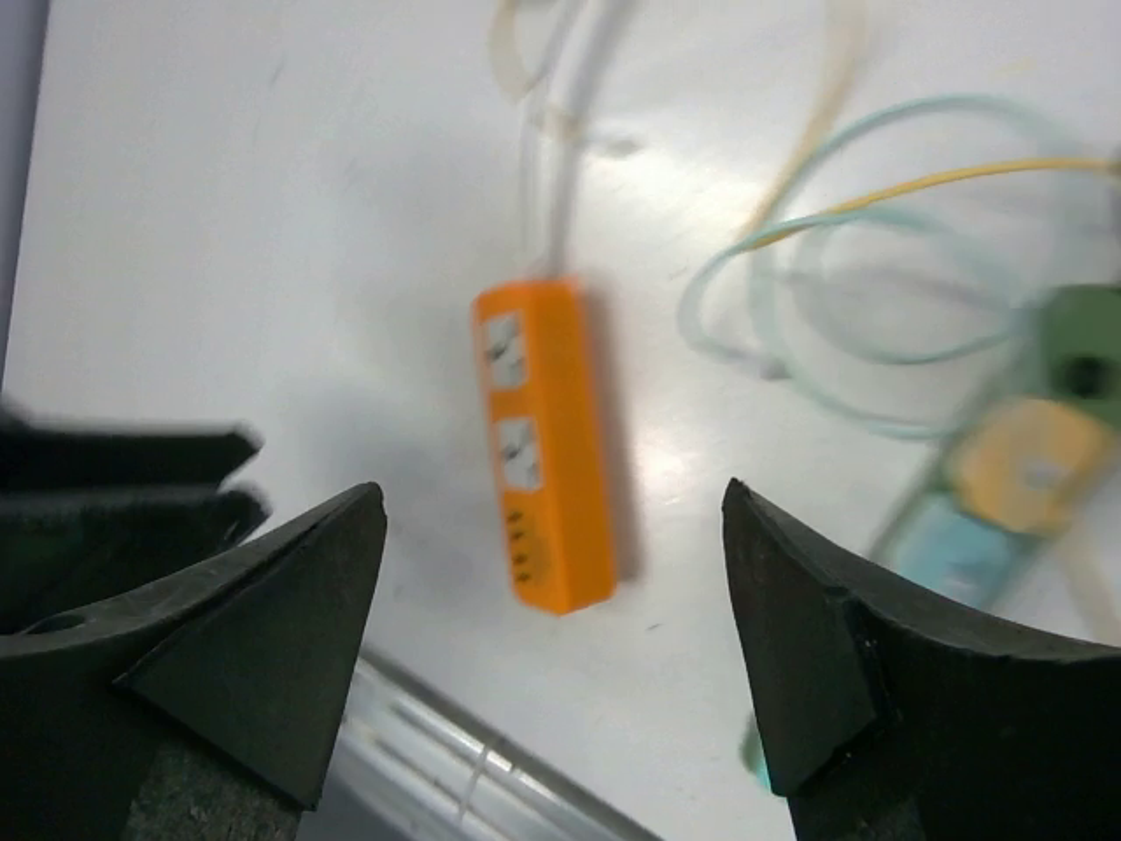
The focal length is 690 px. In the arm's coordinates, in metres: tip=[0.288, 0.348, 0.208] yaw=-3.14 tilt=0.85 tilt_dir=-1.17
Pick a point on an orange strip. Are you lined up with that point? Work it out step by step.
Orange strip: at (547, 447)
Going straight down, the gripper lands at: (734, 414)
Error right in the image: about -0.076 m
Error up in the image: about -0.014 m
Image right, in the arm's axes = (cos(yaw), sin(yaw)) = (cos(-3.14), sin(-3.14)) = (-1.000, -0.002)
Image up, in the arm's axes = (-sin(yaw), cos(yaw)) = (0.002, -1.000)
Move = error right * image right + error up * image up = -0.076 * (-1.000, -0.002) + (-0.014) * (0.002, -1.000) = (0.076, 0.014) m
Goal = tip + move = (0.288, 0.348) + (0.076, 0.014) = (0.364, 0.362) m
Distance to move = sqrt(0.076^2 + 0.014^2) = 0.077 m
Lined up (within 0.02 m)? 0.077 >= 0.02, so no
